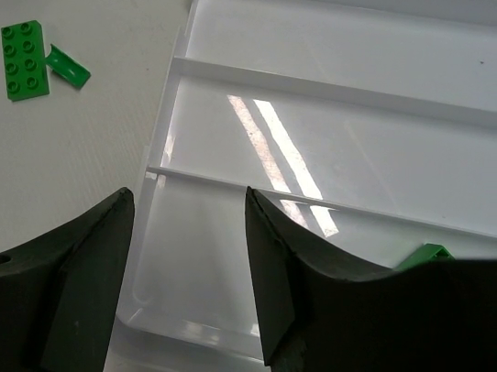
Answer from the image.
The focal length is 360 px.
The longest side of the small green brick located at (23, 47) is approximately 2.5 in.
The real width of the small green brick located at (23, 47) is roughly 1.3 in.
The camera sees the white tray at a depth of 10.6 in.
As the crow flies, the small green brick located at (23, 47) to the white tray located at (336, 93) is 10.0 in.
Relative to the camera, the small green brick located at (23, 47) sits at a depth of 11.6 in.
